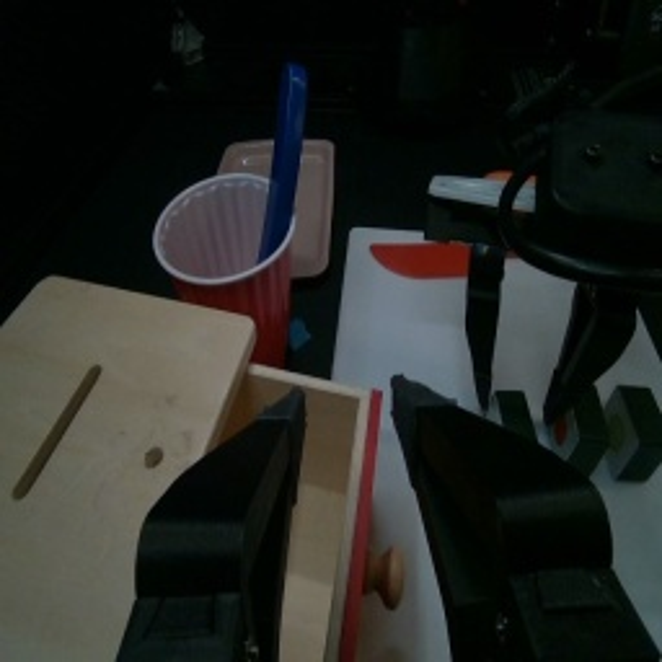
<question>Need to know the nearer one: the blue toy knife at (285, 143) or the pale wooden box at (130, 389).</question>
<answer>the pale wooden box</answer>
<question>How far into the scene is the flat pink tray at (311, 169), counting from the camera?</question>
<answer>19.2 in</answer>
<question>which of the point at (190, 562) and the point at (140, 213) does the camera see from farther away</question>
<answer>the point at (140, 213)</answer>
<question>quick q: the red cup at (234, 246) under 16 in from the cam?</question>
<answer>yes</answer>
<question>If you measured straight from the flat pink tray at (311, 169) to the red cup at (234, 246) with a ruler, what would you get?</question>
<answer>8.0 in</answer>
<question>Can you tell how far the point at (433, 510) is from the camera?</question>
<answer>4.5 in</answer>
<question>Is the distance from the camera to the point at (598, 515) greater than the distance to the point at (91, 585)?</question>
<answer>no</answer>
